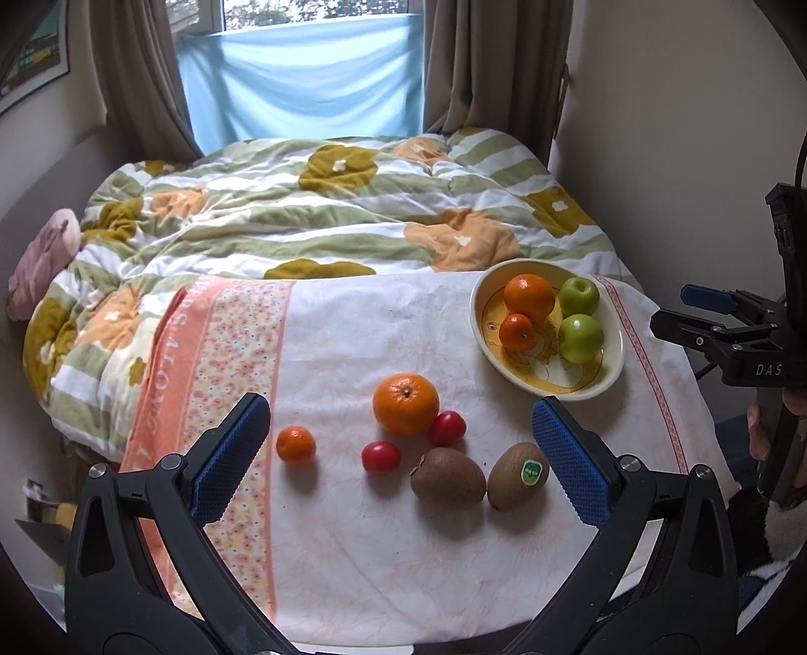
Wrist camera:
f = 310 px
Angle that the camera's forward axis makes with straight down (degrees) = 36
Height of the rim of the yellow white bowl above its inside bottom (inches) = 1.2
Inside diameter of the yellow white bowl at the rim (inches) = 7.4
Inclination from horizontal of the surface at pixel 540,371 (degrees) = 2
